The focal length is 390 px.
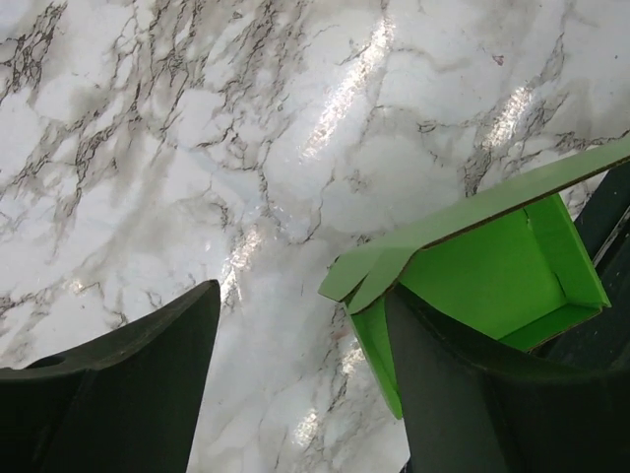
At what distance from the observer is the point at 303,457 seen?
27.0 cm

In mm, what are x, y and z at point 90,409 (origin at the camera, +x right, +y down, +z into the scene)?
(-39, 28, 64)

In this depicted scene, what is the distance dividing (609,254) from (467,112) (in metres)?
0.144

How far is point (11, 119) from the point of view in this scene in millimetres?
263

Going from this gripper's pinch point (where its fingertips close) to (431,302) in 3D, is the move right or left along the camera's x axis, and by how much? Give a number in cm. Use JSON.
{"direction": "right", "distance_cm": 7.1}

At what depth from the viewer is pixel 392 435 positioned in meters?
0.270

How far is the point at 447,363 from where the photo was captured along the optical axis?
0.254 feet

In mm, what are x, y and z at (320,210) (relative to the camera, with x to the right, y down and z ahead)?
(2, -21, 266)

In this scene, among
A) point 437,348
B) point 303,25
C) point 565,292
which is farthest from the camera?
point 303,25

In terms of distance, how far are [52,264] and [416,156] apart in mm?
263

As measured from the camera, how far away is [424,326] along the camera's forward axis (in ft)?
0.313

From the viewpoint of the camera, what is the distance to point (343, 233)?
26.7 centimetres

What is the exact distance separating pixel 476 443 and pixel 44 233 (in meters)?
0.297

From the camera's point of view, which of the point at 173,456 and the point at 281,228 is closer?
the point at 173,456

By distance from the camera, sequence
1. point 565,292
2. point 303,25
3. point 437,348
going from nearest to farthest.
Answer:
point 437,348 → point 565,292 → point 303,25

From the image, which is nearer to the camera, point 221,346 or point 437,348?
point 437,348

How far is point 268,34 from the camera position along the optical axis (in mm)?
263

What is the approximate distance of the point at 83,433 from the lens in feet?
0.207

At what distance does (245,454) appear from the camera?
0.269 meters

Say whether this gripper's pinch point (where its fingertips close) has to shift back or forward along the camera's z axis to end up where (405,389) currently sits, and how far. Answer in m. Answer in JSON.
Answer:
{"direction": "back", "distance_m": 0.034}

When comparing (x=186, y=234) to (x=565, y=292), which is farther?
(x=186, y=234)

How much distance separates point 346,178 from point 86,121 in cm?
18.3

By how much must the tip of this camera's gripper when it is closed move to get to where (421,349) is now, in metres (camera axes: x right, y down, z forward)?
(0.032, 0.008, -0.054)

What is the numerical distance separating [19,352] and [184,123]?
19.7 centimetres

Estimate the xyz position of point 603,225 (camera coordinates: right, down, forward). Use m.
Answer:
(0.203, -0.011, 0.270)

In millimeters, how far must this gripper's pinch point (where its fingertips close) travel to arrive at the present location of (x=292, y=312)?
123

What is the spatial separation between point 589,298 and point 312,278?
0.535 feet
